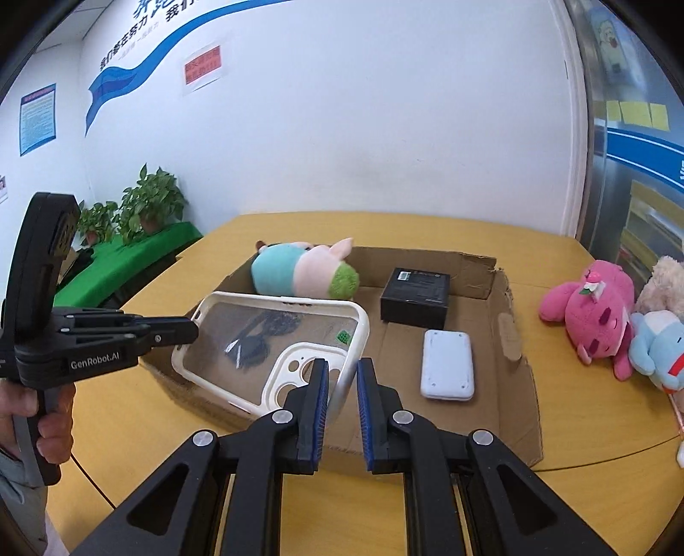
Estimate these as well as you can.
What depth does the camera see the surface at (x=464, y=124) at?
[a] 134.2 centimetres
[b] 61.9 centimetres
[b]
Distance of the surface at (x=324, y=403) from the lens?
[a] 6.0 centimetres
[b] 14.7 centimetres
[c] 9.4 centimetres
[c]
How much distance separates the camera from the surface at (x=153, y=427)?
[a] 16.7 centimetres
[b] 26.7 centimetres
[b]
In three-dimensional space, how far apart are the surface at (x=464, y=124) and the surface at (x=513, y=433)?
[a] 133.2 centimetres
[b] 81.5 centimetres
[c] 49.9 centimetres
[b]
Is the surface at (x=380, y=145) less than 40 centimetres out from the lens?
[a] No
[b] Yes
[a]
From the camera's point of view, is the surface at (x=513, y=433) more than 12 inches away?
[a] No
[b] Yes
[a]
